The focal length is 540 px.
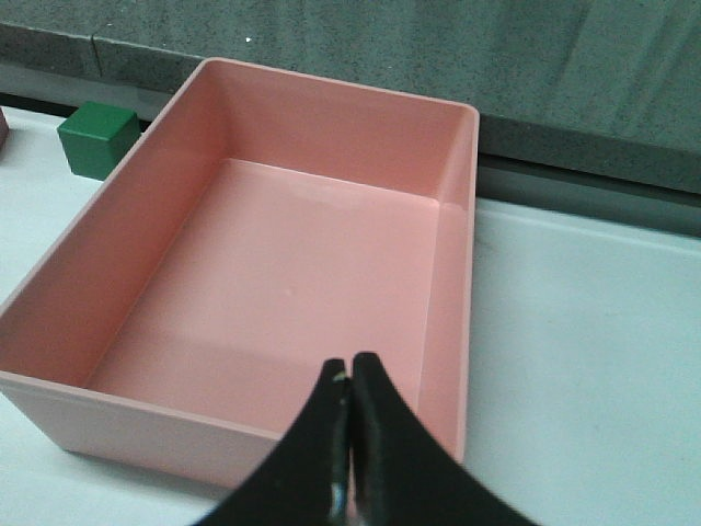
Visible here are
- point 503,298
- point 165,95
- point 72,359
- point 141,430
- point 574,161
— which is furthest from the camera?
point 165,95

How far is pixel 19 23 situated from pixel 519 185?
0.486 meters

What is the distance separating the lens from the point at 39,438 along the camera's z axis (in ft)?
1.084

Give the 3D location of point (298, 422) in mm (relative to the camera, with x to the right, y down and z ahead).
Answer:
(-8, 27, 86)

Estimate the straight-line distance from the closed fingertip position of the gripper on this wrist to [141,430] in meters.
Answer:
0.197

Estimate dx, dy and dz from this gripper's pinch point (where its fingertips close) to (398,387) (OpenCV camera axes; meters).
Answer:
(0.033, 0.065, 0.264)

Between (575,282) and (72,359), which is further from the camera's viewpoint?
(575,282)

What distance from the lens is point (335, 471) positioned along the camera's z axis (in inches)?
2.86

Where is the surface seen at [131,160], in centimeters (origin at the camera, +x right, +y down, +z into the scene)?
(-14.6, -6.1, 36.9)

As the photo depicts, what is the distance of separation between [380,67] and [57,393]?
38.4 cm

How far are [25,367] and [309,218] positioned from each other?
0.256 metres

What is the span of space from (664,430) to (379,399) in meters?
0.377

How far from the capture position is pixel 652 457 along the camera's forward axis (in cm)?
36.7

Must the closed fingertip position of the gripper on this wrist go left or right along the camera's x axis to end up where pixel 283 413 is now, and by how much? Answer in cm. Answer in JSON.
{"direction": "left", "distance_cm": 4.5}

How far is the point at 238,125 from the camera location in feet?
1.663

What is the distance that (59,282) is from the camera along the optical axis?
1.027 ft

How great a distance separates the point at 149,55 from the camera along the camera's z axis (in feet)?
1.598

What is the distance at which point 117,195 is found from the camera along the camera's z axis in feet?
1.171

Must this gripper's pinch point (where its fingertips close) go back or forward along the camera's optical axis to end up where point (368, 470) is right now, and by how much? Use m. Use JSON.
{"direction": "back", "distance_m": 0.039}

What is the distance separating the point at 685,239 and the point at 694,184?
7.5 cm

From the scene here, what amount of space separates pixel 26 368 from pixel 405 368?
0.238 meters

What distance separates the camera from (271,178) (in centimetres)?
52.1

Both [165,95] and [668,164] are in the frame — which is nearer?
[668,164]

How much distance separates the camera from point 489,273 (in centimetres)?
46.9

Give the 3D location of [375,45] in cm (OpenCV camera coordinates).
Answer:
(2.8, -20.2, 53.5)

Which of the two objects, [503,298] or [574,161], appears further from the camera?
[574,161]

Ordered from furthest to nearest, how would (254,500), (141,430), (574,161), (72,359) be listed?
(574,161)
(72,359)
(141,430)
(254,500)
